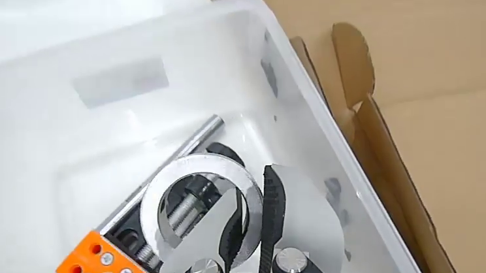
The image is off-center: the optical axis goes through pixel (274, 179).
### Provide the 3D position vector of the pale sticker in the camera's frame, axes x right, y up, z backward, in inches.
(-3.7, 2.8, -8.4)

